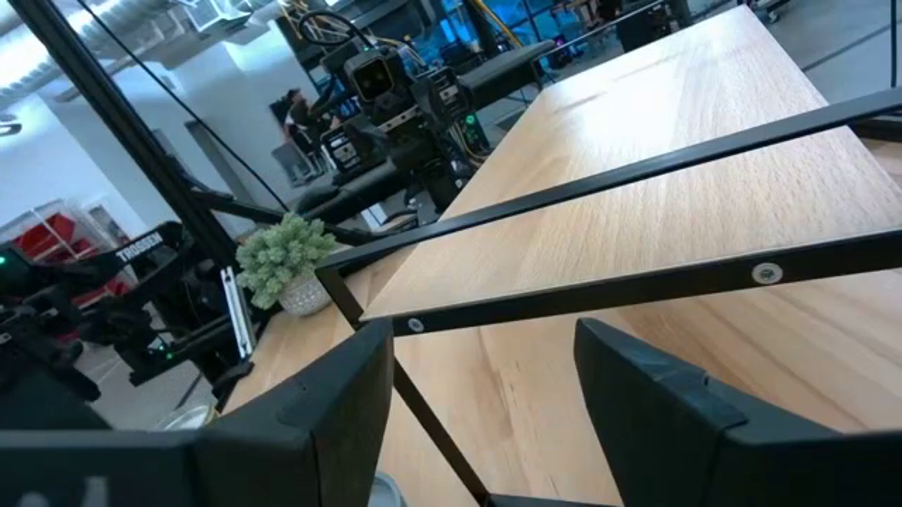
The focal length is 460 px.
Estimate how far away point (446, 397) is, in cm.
37.8
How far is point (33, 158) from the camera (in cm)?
379.9
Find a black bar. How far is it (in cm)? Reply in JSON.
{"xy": [415, 402], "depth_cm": 24.1}
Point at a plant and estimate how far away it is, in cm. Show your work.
Position in the image: (283, 251)
Edge pixels: (242, 286), (322, 223)
Apparent size = sqrt((322 - 242)^2 + (286 - 223)^2) = 102 px
Actual size ≈ 14.3 cm
Distance from the camera = focal length * actual size / apparent size = 460 * 14.3 / 102 = 64.5 cm
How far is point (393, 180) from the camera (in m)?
1.092
